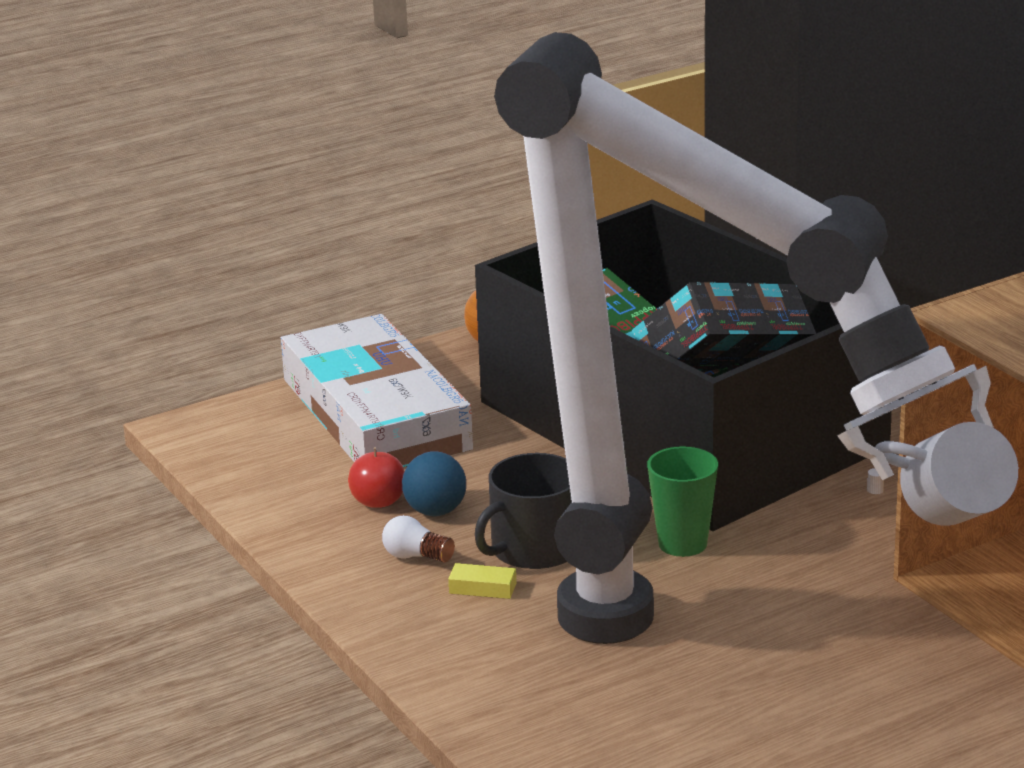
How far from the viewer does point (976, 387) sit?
2180 millimetres

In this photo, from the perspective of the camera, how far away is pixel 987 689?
226.0 cm

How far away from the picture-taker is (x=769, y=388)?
8.203ft

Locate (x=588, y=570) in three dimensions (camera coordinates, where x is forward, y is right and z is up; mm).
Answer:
(2318, 72, -174)

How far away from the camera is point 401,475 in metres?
2.57

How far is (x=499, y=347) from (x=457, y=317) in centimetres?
193.3

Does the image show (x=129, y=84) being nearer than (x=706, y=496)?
No

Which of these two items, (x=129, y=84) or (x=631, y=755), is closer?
(x=631, y=755)

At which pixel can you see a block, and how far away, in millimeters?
(482, 581), 2419 millimeters

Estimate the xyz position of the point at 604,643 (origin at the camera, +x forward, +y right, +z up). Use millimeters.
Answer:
(2346, 87, -245)

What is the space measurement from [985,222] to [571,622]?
2.648 ft

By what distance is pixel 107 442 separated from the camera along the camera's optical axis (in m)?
4.26

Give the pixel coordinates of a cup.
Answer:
[682, 498]

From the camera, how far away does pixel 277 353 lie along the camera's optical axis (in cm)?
454.4

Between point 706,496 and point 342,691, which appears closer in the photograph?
point 706,496

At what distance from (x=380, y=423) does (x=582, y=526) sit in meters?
0.40

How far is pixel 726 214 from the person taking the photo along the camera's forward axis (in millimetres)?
2158

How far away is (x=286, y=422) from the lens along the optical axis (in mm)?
2760

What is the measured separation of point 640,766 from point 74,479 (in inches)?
85.03
